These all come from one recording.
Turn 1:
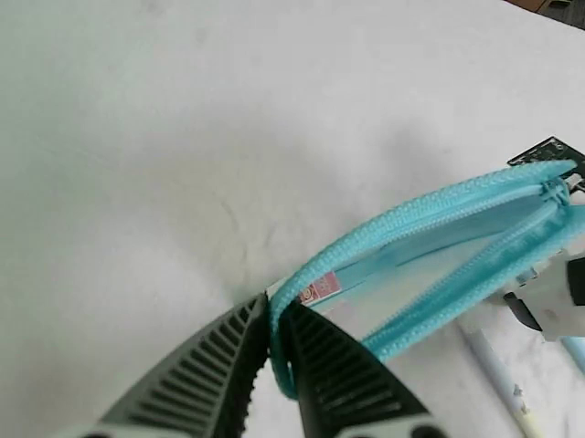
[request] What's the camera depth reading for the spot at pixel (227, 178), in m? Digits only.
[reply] 0.332
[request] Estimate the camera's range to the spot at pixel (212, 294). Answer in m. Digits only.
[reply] 0.307
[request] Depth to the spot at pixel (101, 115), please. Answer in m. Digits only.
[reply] 0.338
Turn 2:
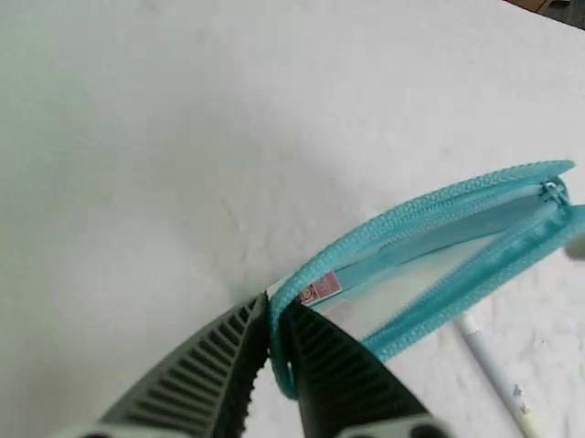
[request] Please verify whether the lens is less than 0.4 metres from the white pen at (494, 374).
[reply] Yes.
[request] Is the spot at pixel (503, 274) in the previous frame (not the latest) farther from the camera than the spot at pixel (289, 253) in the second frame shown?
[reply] No.
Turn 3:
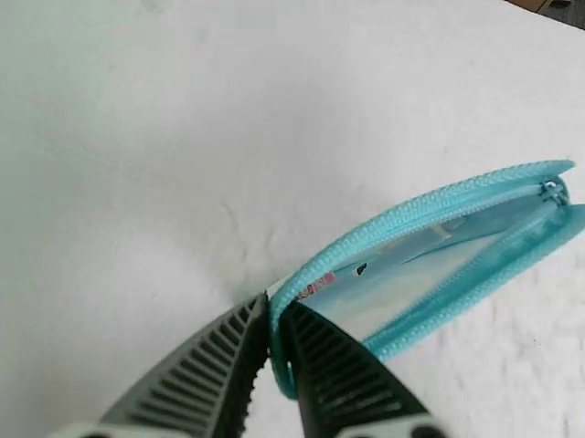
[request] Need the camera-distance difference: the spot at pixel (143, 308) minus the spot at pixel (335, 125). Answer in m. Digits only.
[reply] -0.051
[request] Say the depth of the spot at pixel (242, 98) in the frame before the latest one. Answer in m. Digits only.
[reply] 0.352
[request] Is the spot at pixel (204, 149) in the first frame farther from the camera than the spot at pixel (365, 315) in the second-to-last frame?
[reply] Yes.
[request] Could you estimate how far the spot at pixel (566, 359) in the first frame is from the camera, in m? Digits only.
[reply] 0.314
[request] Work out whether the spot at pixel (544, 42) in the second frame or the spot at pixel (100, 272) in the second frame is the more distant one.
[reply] spot at pixel (544, 42) in the second frame
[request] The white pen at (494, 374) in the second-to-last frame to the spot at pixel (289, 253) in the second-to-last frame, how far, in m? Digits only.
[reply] 0.177
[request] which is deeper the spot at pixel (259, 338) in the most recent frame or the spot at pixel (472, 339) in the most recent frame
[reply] spot at pixel (472, 339) in the most recent frame
